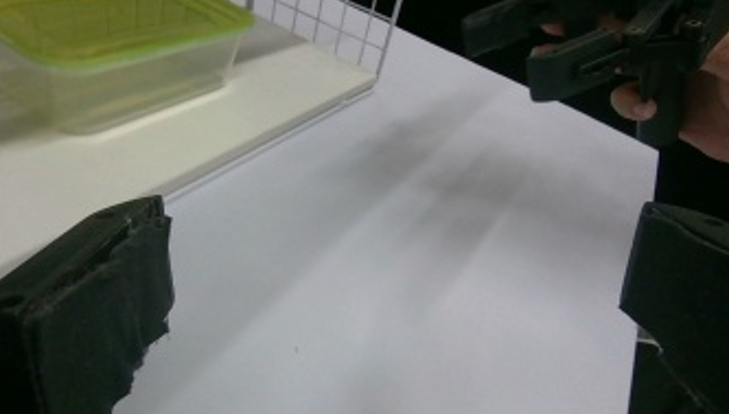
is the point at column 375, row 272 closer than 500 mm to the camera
Yes
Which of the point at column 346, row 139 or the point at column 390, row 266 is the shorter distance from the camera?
It's the point at column 390, row 266.
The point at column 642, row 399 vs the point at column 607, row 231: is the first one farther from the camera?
No
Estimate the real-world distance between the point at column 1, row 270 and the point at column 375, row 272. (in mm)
About 170 mm, straight-line.
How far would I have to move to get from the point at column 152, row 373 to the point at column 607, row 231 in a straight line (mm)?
Best guess: 315 mm.
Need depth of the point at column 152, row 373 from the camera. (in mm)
186 mm, roughly.
